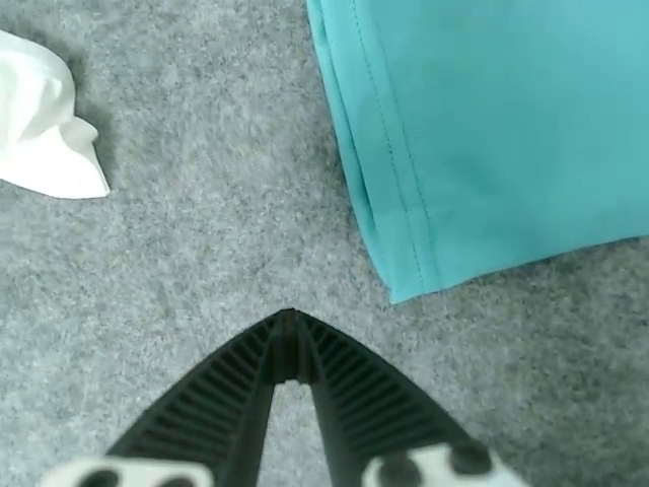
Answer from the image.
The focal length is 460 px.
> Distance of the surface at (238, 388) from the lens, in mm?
That's 98 millimetres.
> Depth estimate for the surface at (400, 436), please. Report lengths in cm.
Approximately 8.4 centimetres.
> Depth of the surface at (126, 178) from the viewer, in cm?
It's about 18.5 centimetres away.
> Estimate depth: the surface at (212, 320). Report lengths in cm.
Roughly 19.2 centimetres.
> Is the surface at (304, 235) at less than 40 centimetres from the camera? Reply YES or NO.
YES
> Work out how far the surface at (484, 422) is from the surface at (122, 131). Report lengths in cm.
Somewhere around 18.7 centimetres.
